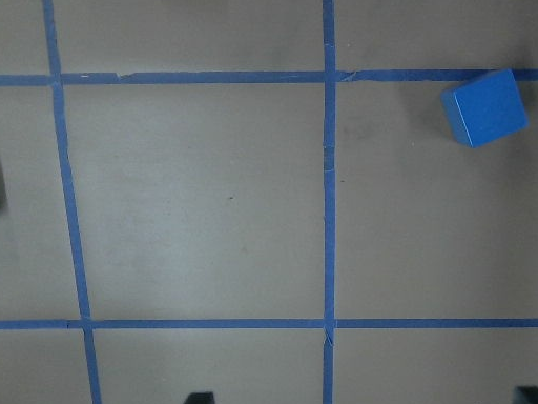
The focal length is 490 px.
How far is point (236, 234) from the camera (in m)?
0.474
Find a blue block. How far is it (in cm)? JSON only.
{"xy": [484, 110], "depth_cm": 39.2}
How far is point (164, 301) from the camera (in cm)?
49.2
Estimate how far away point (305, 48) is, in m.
0.431
